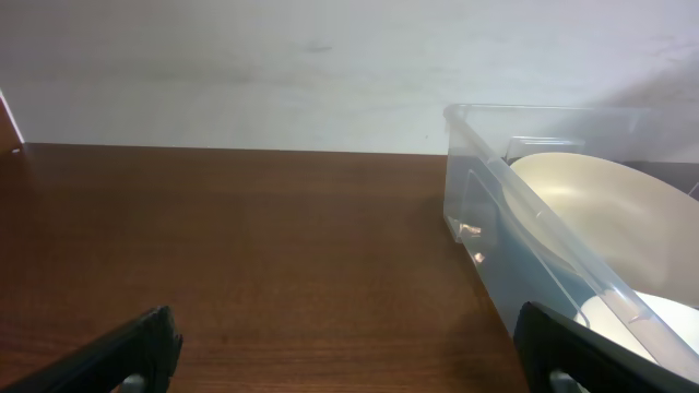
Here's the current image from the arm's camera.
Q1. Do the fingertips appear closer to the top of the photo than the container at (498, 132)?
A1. No.

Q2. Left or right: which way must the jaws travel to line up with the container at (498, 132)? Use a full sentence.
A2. From the hand's current position, the container is to the right.

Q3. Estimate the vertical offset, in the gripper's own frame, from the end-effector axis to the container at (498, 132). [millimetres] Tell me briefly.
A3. Shift 45 mm down.

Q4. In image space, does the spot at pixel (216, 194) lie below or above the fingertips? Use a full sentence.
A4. The spot at pixel (216, 194) appears above the fingertips in the frame.

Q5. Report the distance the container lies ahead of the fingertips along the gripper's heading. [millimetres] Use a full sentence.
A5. Moving straight along its axis, the tool tip reaches the level of the container after 346 mm.

